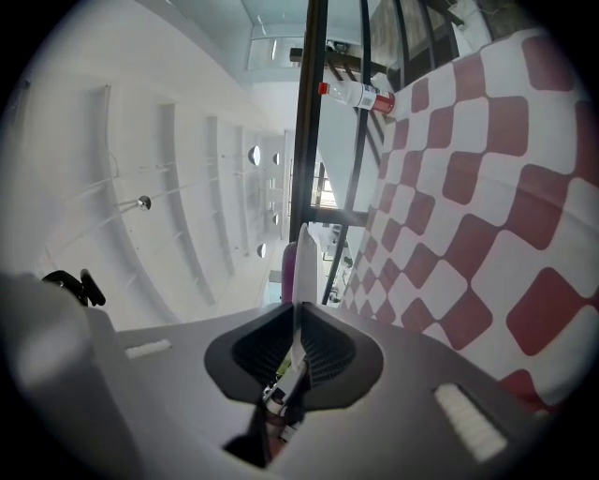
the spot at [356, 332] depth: 64 mm
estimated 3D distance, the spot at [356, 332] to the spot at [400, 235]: 350 mm
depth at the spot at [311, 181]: 532 mm
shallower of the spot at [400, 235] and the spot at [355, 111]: the spot at [400, 235]
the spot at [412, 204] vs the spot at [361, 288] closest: the spot at [412, 204]
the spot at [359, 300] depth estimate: 507 mm
